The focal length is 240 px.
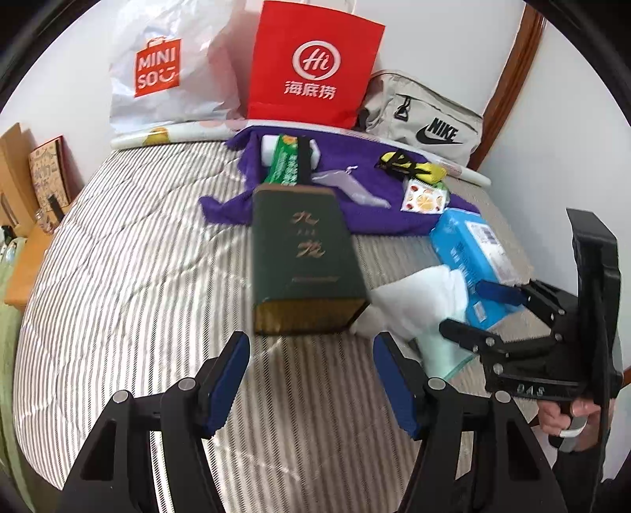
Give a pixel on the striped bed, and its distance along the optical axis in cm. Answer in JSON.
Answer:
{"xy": [138, 276], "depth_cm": 19.2}

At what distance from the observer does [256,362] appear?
0.177m

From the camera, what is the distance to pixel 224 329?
0.186 meters

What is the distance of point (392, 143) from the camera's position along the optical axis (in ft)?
1.345

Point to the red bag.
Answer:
[316,63]

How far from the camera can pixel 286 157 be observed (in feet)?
0.954

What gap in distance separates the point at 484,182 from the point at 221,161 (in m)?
0.642

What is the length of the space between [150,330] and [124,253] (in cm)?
10.0

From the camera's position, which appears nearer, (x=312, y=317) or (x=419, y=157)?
(x=312, y=317)

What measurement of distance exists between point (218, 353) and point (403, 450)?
0.174m

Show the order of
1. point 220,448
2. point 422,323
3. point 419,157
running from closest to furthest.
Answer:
1. point 220,448
2. point 422,323
3. point 419,157

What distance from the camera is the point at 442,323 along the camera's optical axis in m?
0.173

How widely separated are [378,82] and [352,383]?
1.818 ft

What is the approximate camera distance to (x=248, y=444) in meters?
0.139

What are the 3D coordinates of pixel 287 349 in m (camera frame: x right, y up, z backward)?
(-0.019, -0.060, -0.188)

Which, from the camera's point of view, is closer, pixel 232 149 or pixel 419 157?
pixel 232 149

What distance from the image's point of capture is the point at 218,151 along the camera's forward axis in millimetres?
333

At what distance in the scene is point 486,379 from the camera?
111 millimetres

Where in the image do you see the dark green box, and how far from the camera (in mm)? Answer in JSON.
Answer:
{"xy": [304, 261], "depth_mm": 162}

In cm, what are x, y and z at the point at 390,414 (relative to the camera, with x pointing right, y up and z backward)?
(6.7, -11.8, -17.3)
